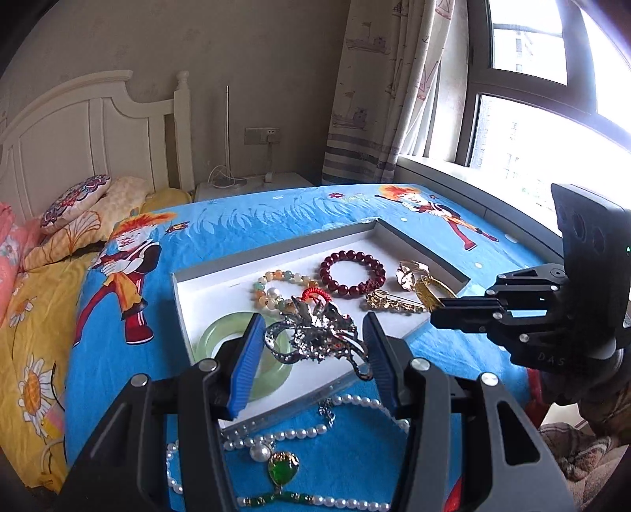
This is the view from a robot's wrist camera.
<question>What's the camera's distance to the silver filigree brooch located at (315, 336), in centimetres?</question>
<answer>11.5 centimetres</answer>
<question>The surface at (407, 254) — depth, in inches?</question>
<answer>12.7 inches</answer>
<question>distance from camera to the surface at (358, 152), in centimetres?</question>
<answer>93.1 centimetres</answer>
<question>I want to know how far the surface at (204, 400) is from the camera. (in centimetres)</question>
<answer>5.9 centimetres</answer>
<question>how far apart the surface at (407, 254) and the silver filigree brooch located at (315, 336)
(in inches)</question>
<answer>9.7 inches</answer>
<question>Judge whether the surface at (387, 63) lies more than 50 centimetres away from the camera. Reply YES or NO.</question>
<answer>YES</answer>
